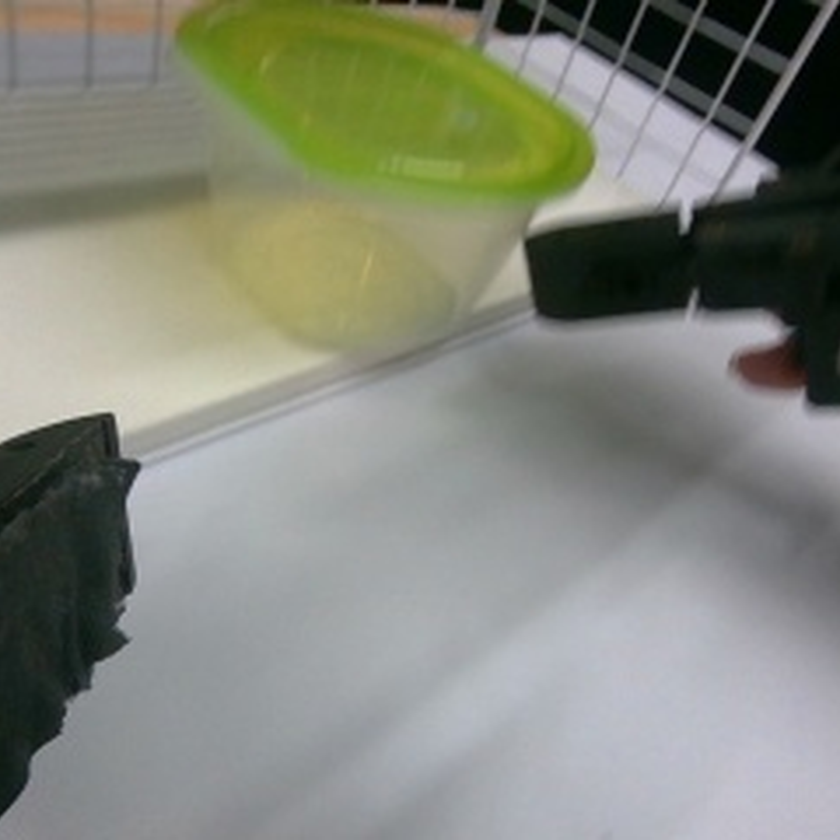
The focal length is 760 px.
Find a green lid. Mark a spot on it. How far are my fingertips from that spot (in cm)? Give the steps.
Where the fingertips would meet: pixel (495, 470), depth ≈ 11.4 cm
Green lid: pixel (390, 110), depth ≈ 23.1 cm
Ahead = object depth - fingertip depth = 23.1 - 11.4 = 11.7 cm
Right of the fingertips ≈ -2.2 cm
Down from the fingertips ≈ -10.2 cm
Total distance = √(ahead² + right² + down²) = √(11.7² + (-2.2)² + (-10.2)²) = 15.7 cm
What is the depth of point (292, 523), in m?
0.18
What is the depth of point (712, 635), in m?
0.20
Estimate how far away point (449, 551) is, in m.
0.19
